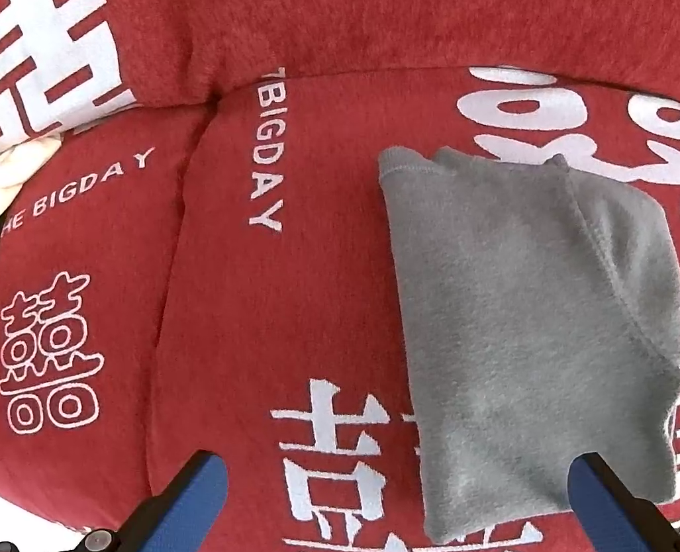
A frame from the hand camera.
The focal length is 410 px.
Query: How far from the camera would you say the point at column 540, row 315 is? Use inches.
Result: Estimated at 9.5 inches.
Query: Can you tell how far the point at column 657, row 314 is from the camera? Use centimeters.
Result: It's 22.5 centimeters away.
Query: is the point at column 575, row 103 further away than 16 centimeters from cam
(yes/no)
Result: yes
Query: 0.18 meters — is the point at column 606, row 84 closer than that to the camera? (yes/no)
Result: no
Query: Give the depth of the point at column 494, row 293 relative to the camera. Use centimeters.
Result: It's 25.1 centimeters away.
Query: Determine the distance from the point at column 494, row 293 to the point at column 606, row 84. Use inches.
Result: They're about 12.9 inches apart.
